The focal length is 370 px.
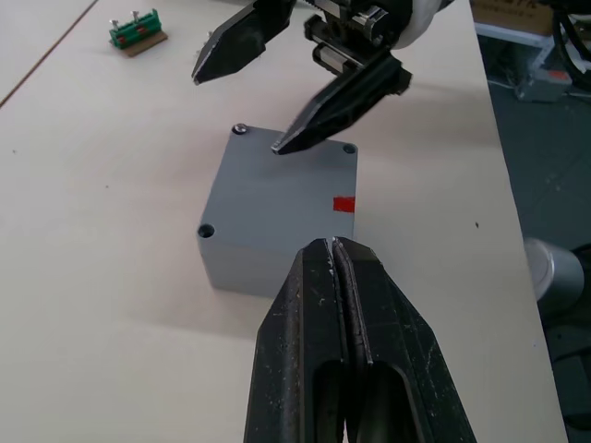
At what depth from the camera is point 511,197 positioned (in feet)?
0.93

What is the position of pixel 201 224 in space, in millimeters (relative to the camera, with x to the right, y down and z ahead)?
(-42, 2, 161)

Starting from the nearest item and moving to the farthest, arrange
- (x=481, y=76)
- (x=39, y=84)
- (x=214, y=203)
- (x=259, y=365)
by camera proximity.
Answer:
(x=259, y=365) → (x=214, y=203) → (x=39, y=84) → (x=481, y=76)

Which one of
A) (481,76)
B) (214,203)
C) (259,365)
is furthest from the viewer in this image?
(481,76)

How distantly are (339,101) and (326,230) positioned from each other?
0.06m

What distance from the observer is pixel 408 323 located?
0.216 feet

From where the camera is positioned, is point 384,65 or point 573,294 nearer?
point 384,65

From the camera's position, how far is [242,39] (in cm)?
19.9

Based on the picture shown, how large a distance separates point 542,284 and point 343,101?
0.30 meters

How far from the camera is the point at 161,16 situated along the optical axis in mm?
348

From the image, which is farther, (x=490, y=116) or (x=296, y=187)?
(x=490, y=116)

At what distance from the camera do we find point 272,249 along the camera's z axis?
0.16m

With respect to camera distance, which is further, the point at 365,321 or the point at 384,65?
the point at 384,65

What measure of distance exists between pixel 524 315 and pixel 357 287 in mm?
215

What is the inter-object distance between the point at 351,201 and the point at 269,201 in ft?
0.13

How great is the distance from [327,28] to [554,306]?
0.33m

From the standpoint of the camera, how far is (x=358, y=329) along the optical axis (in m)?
0.06

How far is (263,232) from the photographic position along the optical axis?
0.534ft

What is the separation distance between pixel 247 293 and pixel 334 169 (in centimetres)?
8.3

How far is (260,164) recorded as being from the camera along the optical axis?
179 mm

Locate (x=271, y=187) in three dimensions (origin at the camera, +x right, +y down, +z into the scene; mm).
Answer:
(-12, -15, 174)

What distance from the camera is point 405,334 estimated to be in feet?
0.21

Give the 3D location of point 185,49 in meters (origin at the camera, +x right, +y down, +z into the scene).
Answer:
(-0.100, -0.153, 0.325)
